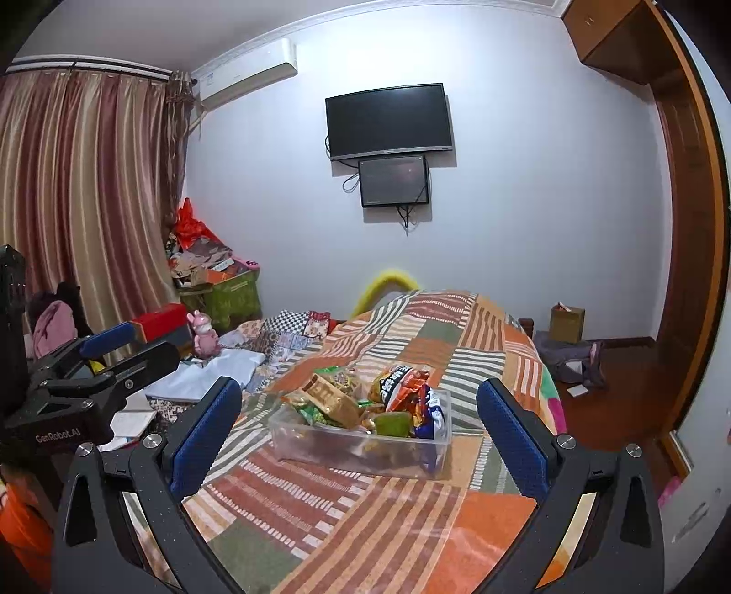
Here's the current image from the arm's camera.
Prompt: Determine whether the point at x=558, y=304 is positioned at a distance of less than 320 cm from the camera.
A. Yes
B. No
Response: A

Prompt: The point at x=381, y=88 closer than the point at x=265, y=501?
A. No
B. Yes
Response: A

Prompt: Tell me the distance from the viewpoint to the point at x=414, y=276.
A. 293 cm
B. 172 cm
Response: B

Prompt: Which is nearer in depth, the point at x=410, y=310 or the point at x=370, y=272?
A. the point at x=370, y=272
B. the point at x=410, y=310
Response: B

